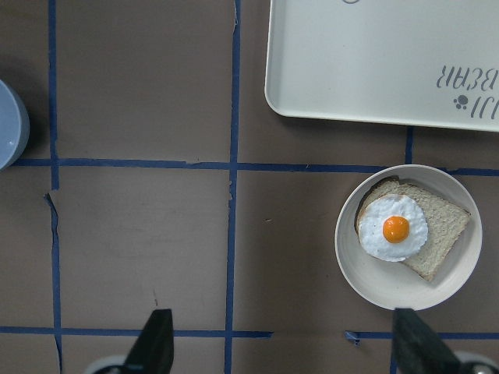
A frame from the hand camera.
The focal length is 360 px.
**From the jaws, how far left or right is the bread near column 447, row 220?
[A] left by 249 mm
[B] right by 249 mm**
B

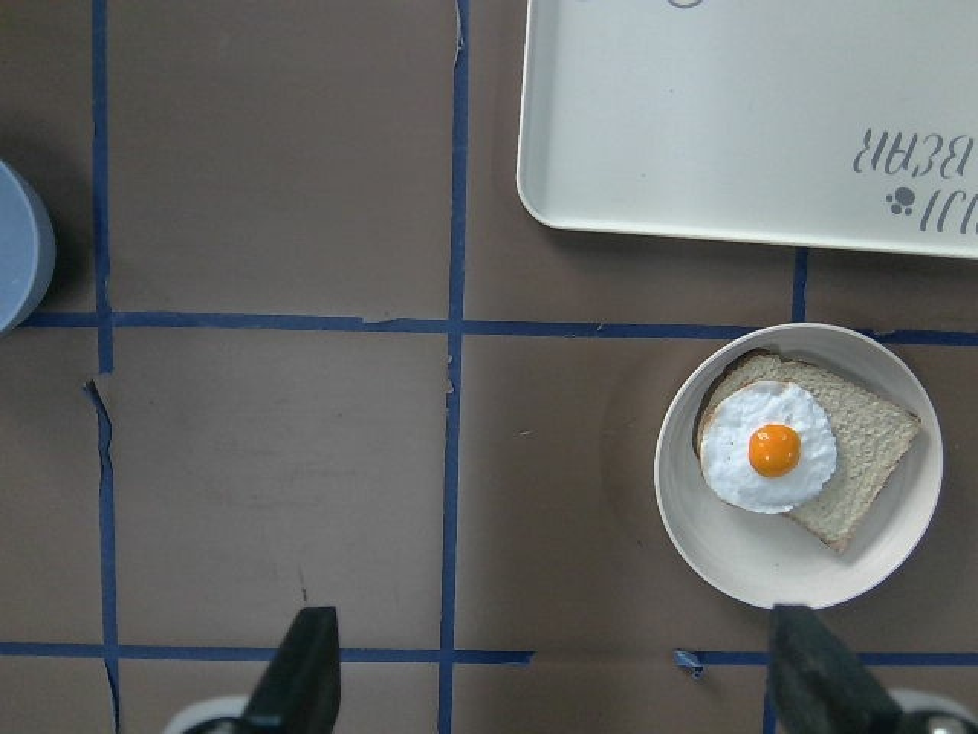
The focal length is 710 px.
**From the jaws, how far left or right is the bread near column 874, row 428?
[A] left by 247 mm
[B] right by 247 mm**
B

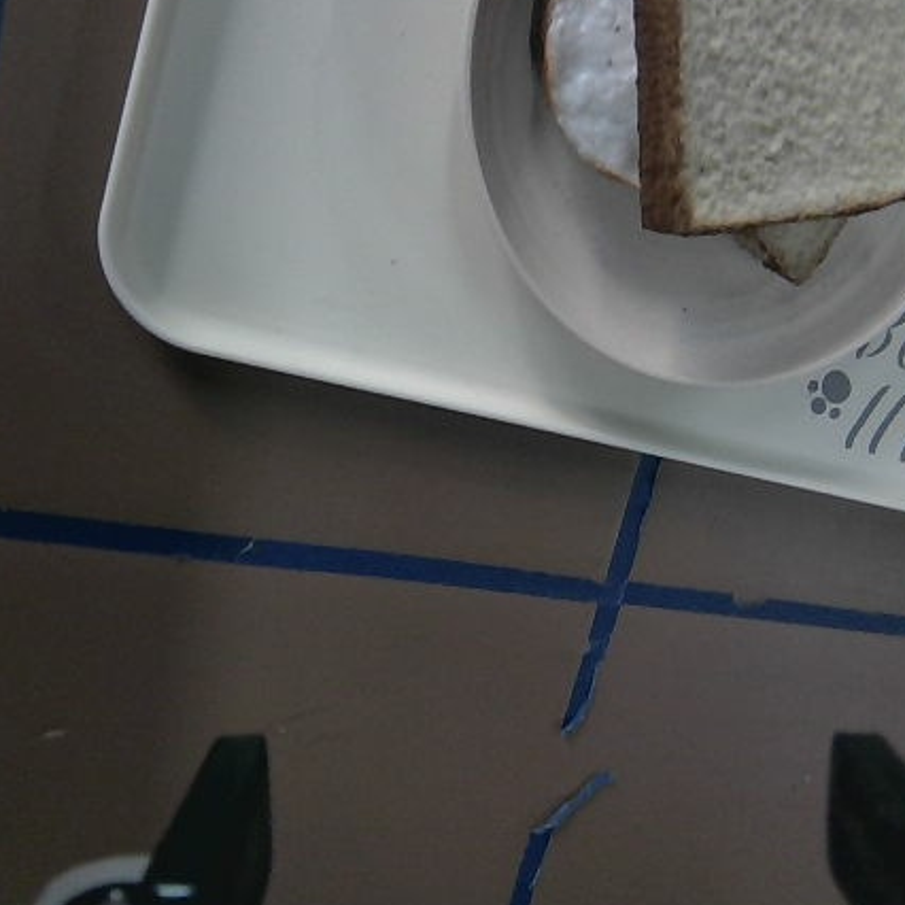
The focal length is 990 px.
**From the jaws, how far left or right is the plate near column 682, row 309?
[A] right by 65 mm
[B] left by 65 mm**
A

